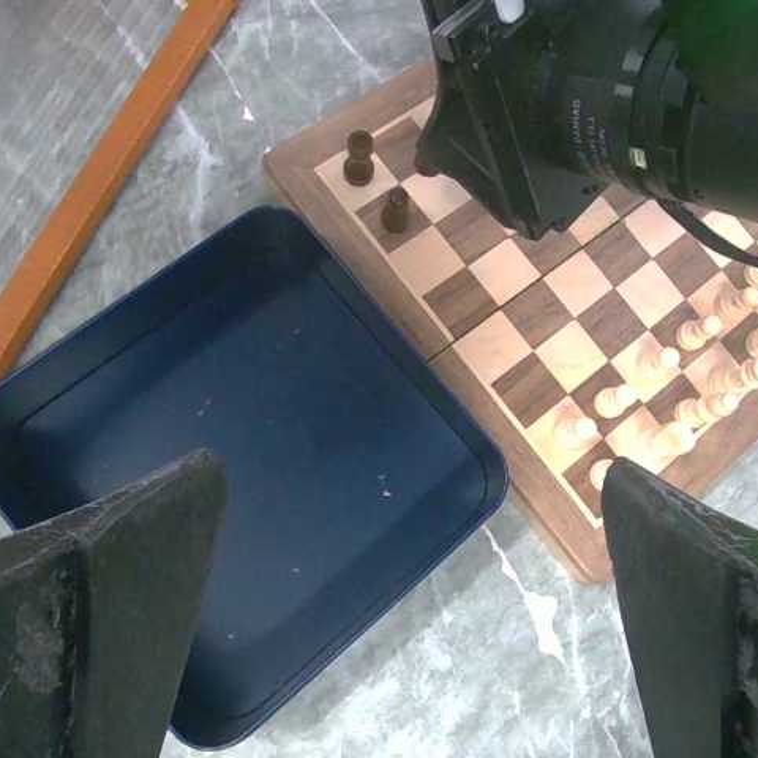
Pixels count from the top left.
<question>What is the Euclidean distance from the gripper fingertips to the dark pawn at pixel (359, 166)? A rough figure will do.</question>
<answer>25 cm</answer>
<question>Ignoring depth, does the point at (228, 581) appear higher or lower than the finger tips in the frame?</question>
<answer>lower</answer>
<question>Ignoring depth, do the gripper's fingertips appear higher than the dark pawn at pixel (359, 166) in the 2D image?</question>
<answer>no</answer>
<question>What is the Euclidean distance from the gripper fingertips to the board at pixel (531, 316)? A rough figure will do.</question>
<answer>23 cm</answer>
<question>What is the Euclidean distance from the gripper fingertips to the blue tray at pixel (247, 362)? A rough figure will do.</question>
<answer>24 cm</answer>
